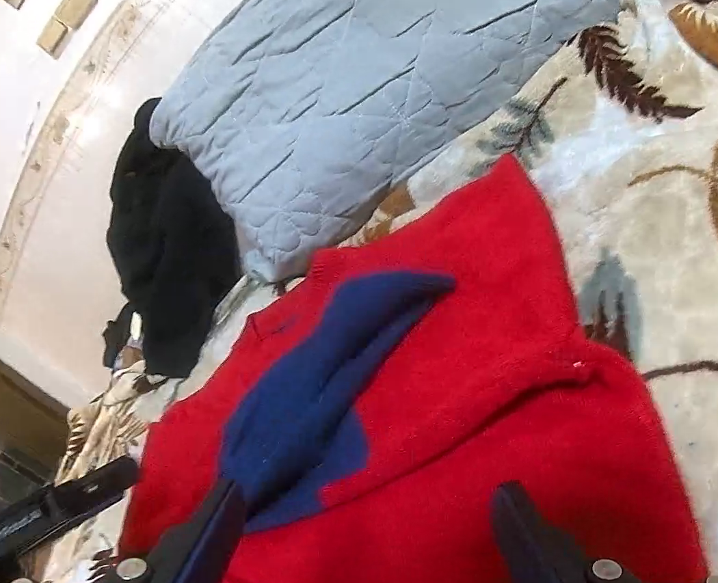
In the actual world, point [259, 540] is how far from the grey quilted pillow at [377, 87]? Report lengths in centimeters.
~36.0cm

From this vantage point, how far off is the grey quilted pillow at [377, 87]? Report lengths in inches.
About 13.7in from the camera.

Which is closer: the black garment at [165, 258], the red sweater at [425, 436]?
Going with the red sweater.

